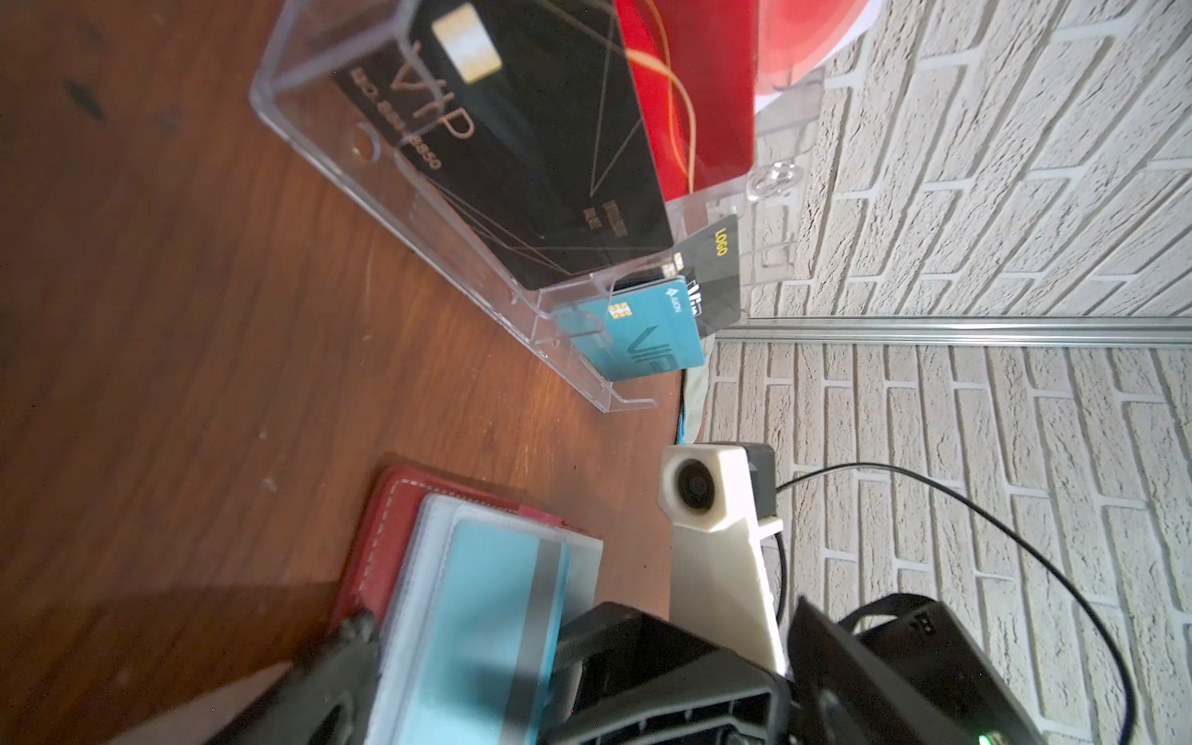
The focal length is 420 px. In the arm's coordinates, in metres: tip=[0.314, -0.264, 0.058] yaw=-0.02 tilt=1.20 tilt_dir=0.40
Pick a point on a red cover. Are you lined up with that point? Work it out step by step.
Red cover: pixel (403, 485)
Spot straight below the gripper: (441, 591)
Offset right in the image: about -0.006 m
Offset up in the image: about 0.028 m
Image right, in the arm's axes = (cos(yaw), sin(yaw)) = (cos(-0.02), sin(-0.02)) = (1.000, -0.020)
Image up, in the arm's axes = (-sin(yaw), cos(yaw)) = (0.020, 1.000)
Move = offset right * image right + offset up * image up = -0.006 * (1.000, -0.020) + 0.028 * (0.020, 1.000) = (-0.005, 0.028) m
New position = tip + move = (0.314, -0.264) + (-0.005, 0.028) = (0.309, -0.236) m
Distance to move = sqrt((-0.005)^2 + 0.028^2) = 0.028 m
Lined up (within 0.02 m)? 0.028 >= 0.02, so no
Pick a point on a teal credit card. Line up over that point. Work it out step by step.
Teal credit card: pixel (647, 343)
Spot straight below the gripper: (441, 591)
Offset right in the image: about 0.117 m
Offset up in the image: about 0.063 m
Image right, in the arm's axes = (cos(yaw), sin(yaw)) = (cos(-0.02), sin(-0.02)) = (1.000, -0.020)
Image up, in the arm's axes = (-sin(yaw), cos(yaw)) = (0.020, 1.000)
Move = offset right * image right + offset up * image up = 0.117 * (1.000, -0.020) + 0.063 * (0.020, 1.000) = (0.118, 0.061) m
New position = tip + move = (0.314, -0.264) + (0.118, 0.061) = (0.432, -0.203) m
Distance to move = sqrt(0.118^2 + 0.061^2) = 0.133 m
Lined up to begin with (within 0.02 m)? 0.133 >= 0.02, so no
